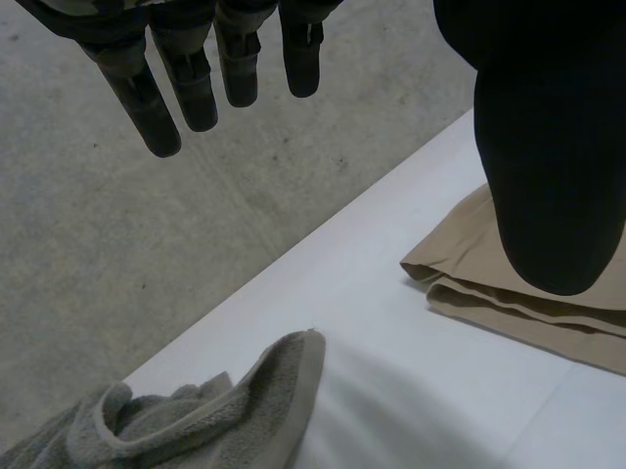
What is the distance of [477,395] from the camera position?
217 mm

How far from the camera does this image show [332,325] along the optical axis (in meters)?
0.37

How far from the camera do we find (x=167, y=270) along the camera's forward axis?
0.63 m

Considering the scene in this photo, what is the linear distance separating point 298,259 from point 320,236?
0.220ft

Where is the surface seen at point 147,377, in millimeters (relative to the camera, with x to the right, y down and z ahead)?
(-239, 201, 548)

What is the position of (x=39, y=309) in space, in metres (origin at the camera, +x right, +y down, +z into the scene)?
(-0.400, 0.104, 0.556)

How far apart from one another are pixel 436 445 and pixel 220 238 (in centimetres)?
52.1

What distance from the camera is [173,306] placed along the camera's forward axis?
24.89 inches

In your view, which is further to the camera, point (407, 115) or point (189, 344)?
point (407, 115)

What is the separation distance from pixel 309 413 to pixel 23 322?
0.50m

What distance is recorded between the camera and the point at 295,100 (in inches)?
27.94

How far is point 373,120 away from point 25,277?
653 mm

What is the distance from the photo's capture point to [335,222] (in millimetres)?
694

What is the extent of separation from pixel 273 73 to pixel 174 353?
50.2cm

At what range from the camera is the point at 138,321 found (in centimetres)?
61.1

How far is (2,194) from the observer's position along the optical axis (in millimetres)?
532

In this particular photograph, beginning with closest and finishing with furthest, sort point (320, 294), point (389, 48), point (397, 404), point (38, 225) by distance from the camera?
point (397, 404), point (320, 294), point (38, 225), point (389, 48)

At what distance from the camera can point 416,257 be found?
339 mm

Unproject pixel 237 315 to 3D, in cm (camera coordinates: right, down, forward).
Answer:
(-11.2, 11.3, 55.9)

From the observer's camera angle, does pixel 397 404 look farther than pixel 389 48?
No

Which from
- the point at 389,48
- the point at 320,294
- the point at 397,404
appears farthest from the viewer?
the point at 389,48

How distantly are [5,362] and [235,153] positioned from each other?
459 mm

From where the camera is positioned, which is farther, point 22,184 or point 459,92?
point 459,92
